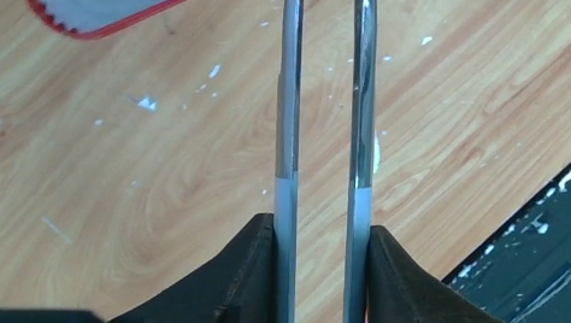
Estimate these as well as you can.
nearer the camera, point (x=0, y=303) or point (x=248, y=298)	point (x=248, y=298)
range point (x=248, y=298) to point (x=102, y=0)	8.2in
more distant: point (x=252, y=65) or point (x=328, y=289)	point (x=328, y=289)
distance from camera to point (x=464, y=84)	12.5in
